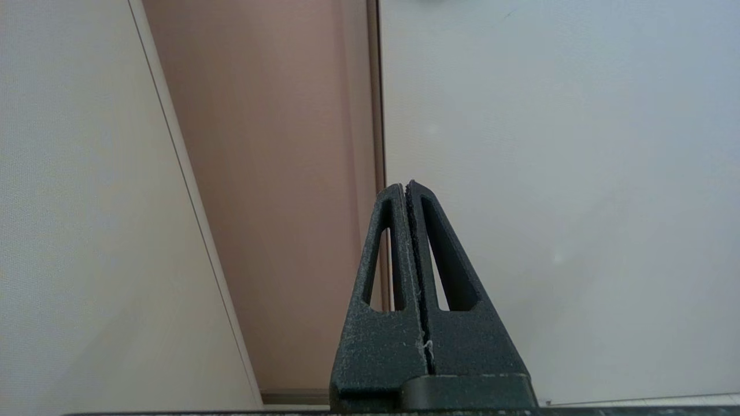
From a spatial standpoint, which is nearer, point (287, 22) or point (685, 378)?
point (287, 22)

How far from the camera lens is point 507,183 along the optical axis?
560 mm

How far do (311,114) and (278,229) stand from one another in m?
0.212

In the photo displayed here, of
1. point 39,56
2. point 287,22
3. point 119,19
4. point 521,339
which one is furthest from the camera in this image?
point 521,339

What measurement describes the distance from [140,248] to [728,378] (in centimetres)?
107.3

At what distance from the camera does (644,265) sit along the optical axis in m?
0.623

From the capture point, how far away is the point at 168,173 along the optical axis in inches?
19.27

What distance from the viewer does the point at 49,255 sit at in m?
0.316

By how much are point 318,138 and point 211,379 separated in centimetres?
41.6

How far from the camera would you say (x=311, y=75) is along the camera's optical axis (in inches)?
20.86

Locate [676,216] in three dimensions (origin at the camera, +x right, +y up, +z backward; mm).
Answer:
(481, -5, -578)

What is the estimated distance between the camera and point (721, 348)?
2.317ft

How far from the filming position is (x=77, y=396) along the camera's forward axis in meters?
0.340

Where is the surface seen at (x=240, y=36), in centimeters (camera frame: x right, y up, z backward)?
(-17.4, 24.3, -51.0)

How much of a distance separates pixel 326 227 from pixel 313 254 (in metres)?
0.063

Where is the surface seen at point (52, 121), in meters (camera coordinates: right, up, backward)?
(-0.273, 0.080, -0.324)

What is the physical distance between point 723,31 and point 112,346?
78.5 centimetres

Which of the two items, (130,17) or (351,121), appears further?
(351,121)

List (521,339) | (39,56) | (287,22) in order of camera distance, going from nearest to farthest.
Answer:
(39,56) < (287,22) < (521,339)

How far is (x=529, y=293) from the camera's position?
0.658 metres

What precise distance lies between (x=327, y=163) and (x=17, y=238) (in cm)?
38.0

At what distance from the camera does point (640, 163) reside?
539 millimetres

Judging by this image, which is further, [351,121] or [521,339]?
[521,339]
